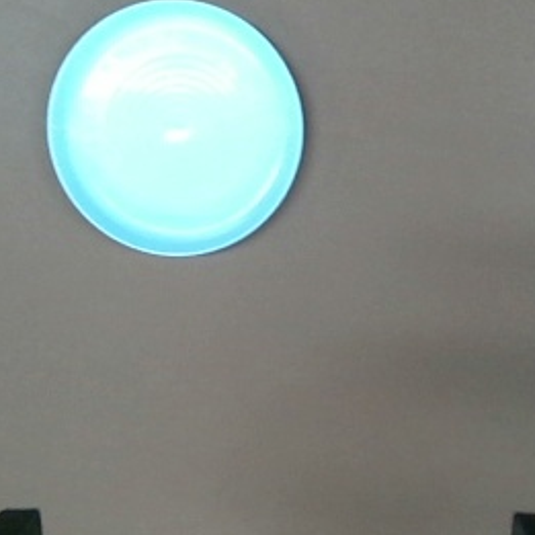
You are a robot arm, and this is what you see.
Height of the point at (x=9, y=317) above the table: 0.0 cm
